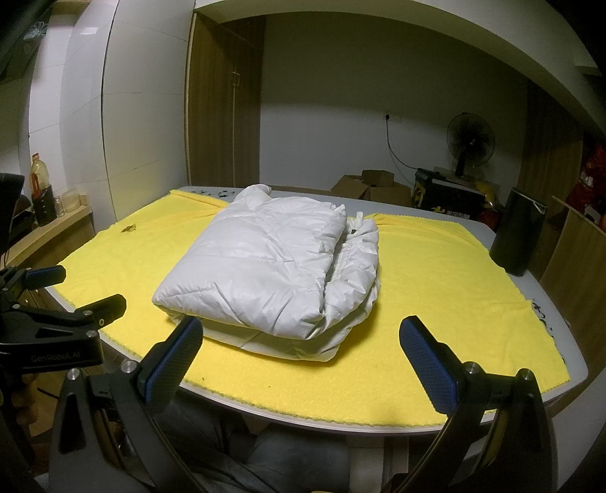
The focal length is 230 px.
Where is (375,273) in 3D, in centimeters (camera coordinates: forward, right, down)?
(30.4, 10.3, 3.1)

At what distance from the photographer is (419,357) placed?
0.272 ft

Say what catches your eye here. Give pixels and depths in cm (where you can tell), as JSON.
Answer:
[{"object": "worktop", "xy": [568, 383]}, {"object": "bin", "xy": [517, 231]}, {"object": "fan", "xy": [470, 142], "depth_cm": 127.1}]

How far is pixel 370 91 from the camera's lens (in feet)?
5.070

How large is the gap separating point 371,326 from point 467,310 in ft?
0.692

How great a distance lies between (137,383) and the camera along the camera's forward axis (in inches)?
2.14

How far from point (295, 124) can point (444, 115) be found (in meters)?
1.333

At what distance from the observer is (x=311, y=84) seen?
5.279ft

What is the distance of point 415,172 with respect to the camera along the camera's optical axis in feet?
5.903

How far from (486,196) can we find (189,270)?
6.689ft

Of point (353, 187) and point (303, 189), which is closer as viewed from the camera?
point (353, 187)

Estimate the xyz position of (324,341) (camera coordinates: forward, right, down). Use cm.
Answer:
(25.8, 3.0, 10.6)

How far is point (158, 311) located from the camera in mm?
337

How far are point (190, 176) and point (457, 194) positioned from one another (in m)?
1.790

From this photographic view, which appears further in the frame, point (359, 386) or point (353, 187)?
point (353, 187)

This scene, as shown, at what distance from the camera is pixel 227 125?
4.331 ft

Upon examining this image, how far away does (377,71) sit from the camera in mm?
1437

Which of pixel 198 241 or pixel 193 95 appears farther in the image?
pixel 193 95
